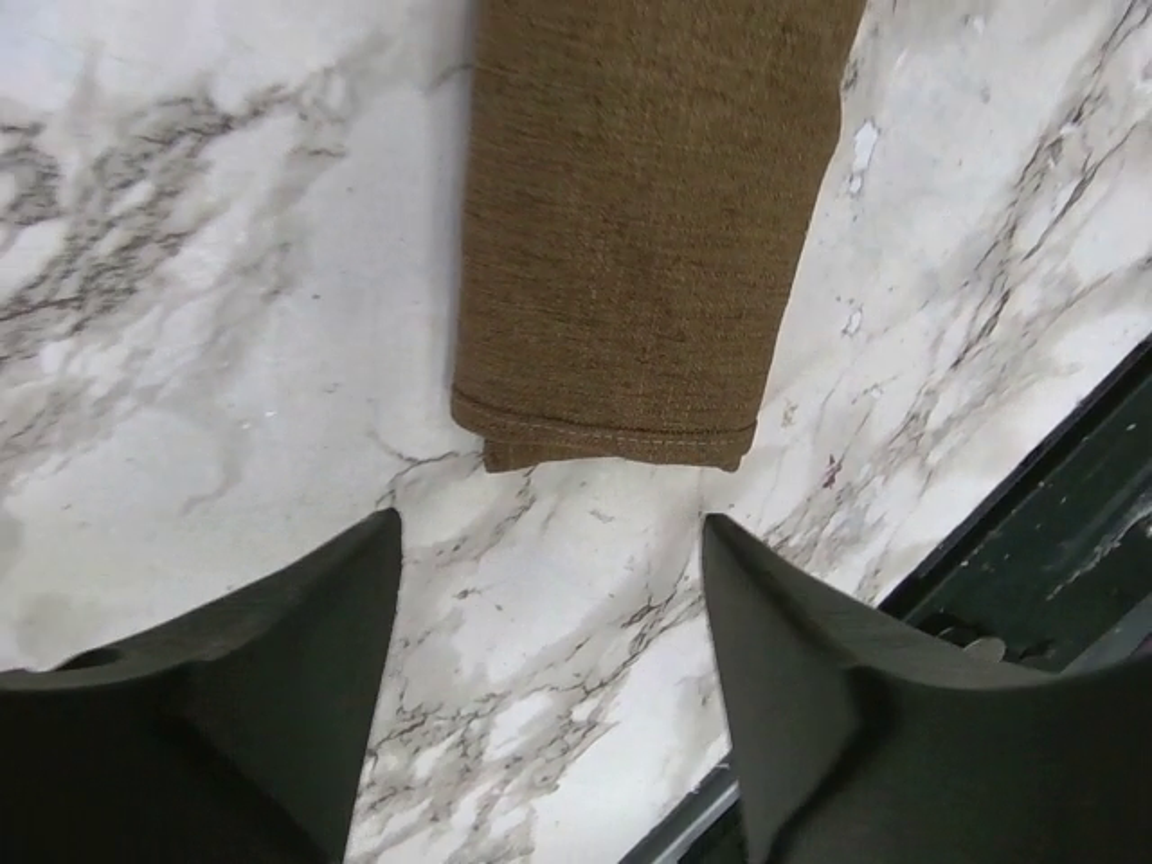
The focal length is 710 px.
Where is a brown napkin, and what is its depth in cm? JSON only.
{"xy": [654, 135], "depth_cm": 15.3}
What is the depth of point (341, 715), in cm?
10.9
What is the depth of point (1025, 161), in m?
0.212
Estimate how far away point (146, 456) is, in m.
0.189
